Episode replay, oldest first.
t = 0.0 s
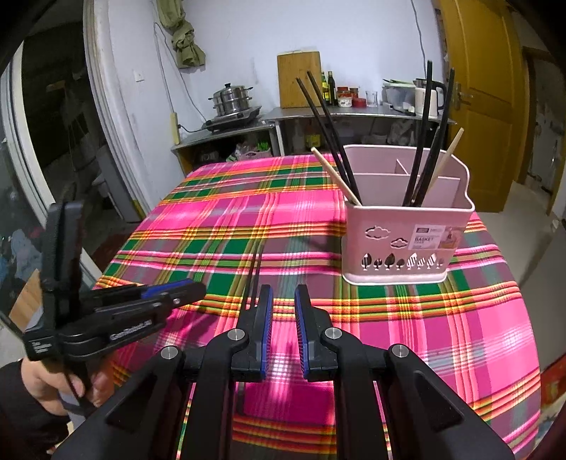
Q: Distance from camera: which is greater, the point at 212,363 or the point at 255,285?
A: the point at 255,285
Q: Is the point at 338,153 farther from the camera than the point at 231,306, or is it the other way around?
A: the point at 231,306
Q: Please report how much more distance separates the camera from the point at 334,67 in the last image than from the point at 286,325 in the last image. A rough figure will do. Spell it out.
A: ninety-four centimetres
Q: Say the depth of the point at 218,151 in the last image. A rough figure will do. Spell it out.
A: one hundred forty-six centimetres
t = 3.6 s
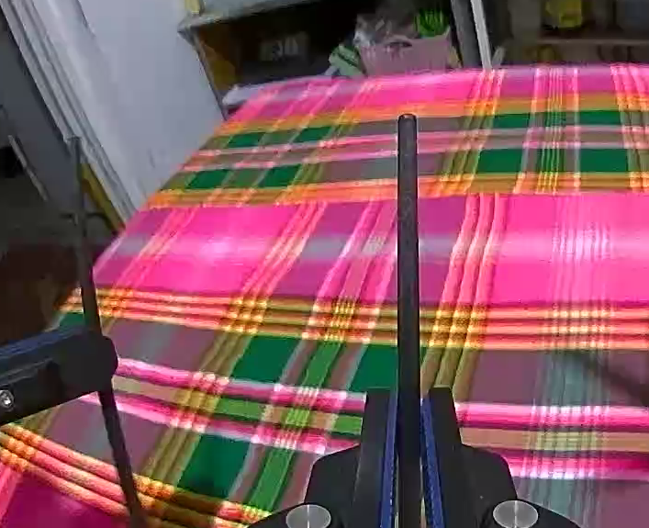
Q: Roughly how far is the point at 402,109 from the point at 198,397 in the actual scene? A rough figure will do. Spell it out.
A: thirty-five centimetres
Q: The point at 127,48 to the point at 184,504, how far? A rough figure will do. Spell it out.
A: one hundred twenty-three centimetres
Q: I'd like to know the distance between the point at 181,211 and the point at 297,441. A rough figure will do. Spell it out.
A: twenty-nine centimetres
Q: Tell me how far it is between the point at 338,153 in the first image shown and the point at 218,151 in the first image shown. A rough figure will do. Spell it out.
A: one hundred forty-seven centimetres
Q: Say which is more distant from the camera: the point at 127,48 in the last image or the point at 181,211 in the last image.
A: the point at 127,48 in the last image
